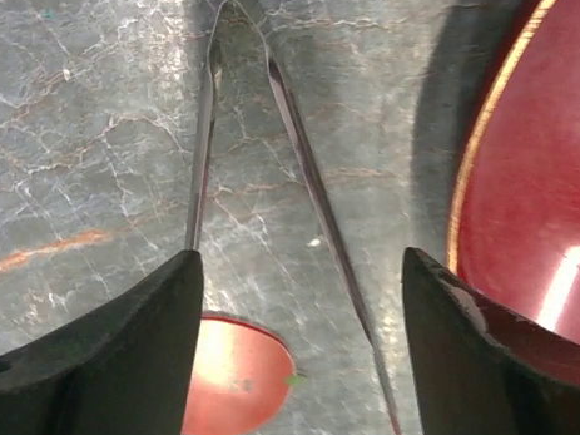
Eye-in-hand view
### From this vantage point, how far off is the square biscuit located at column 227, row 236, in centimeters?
I'd need a view that shows the square biscuit, and this one doesn't.

